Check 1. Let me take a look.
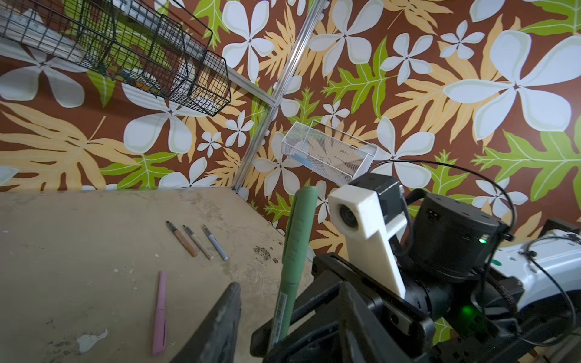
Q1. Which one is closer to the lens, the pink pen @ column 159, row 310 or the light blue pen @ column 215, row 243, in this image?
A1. The nearer to the camera, of the pink pen @ column 159, row 310 and the light blue pen @ column 215, row 243, is the pink pen.

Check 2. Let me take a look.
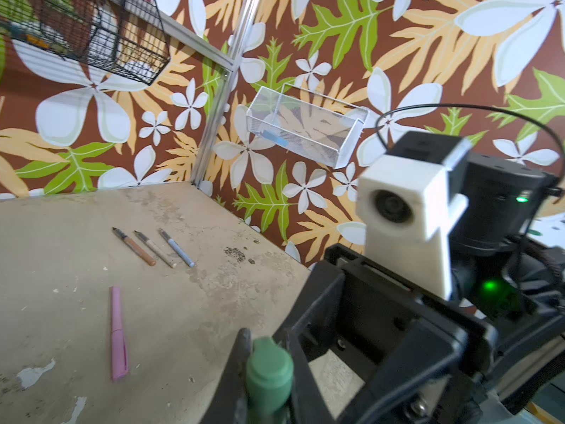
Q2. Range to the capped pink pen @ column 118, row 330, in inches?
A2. Relative to the camera, the capped pink pen @ column 118, row 330 sits at a depth of 11.9in.

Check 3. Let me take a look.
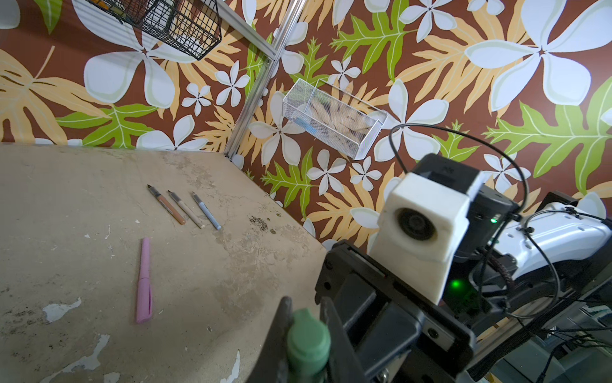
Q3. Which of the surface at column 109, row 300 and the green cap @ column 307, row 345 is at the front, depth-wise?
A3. For the surface at column 109, row 300 versus the green cap @ column 307, row 345, closer to the camera is the green cap @ column 307, row 345.

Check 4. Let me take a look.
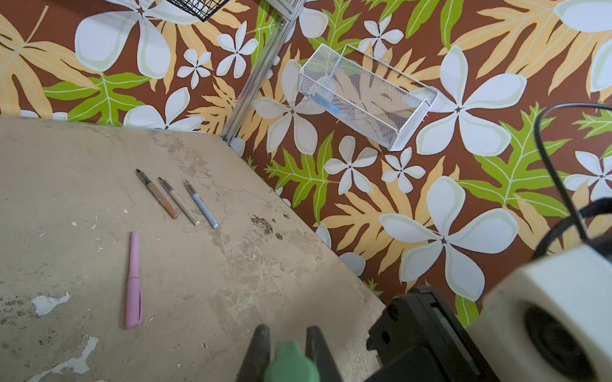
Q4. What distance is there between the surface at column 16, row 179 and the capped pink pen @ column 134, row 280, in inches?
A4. The distance of the surface at column 16, row 179 from the capped pink pen @ column 134, row 280 is about 8.1in.

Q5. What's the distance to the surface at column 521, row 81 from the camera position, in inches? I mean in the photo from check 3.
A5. From the lens, the surface at column 521, row 81 is about 20.1in away.

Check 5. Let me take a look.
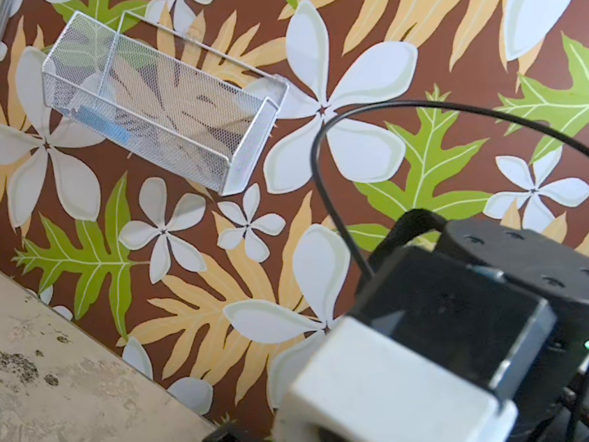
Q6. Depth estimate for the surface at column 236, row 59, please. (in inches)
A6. The distance between the lens and the surface at column 236, row 59 is 26.3in.

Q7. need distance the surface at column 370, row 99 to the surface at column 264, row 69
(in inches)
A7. The actual distance between the surface at column 370, row 99 and the surface at column 264, row 69 is close to 5.5in.

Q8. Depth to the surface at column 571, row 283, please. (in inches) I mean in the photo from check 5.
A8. Seen from the camera, the surface at column 571, row 283 lies at a depth of 7.2in.

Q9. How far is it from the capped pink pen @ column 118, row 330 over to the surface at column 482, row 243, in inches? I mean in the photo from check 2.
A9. The distance of the capped pink pen @ column 118, row 330 from the surface at column 482, row 243 is about 15.7in.

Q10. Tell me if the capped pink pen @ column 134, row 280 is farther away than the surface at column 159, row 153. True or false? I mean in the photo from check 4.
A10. False

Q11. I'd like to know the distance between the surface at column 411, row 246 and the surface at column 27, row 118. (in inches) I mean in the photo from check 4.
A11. As the crow flies, the surface at column 411, row 246 to the surface at column 27, row 118 is 31.7in.

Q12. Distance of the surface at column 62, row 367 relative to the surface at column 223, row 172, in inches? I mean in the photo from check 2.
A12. Measured point to point, the surface at column 223, row 172 and the surface at column 62, row 367 are 26.1in apart.

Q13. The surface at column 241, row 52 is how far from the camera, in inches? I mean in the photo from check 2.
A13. In camera coordinates, the surface at column 241, row 52 has a depth of 29.0in.

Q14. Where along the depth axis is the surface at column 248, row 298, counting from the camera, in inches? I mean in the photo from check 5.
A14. The depth of the surface at column 248, row 298 is 27.0in.

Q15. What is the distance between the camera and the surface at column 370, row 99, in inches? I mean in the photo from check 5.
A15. The range from the camera to the surface at column 370, row 99 is 26.0in.

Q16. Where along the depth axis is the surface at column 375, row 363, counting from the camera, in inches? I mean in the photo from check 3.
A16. The range from the camera to the surface at column 375, row 363 is 4.2in.

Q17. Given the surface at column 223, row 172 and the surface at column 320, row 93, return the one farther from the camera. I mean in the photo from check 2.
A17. Of the pair the surface at column 223, row 172 and the surface at column 320, row 93, the one farther out is the surface at column 223, row 172.

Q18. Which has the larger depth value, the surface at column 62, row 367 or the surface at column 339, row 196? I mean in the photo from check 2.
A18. Of the surface at column 62, row 367 and the surface at column 339, row 196, the one sitting further away is the surface at column 339, row 196.

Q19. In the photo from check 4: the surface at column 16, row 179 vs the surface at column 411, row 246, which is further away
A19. Of the surface at column 16, row 179 and the surface at column 411, row 246, the one with the larger depth is the surface at column 411, row 246.

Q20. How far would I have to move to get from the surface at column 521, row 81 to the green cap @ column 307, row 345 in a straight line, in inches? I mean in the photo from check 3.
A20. The segment joining the surface at column 521, row 81 and the green cap @ column 307, row 345 has a length of 29.1in.

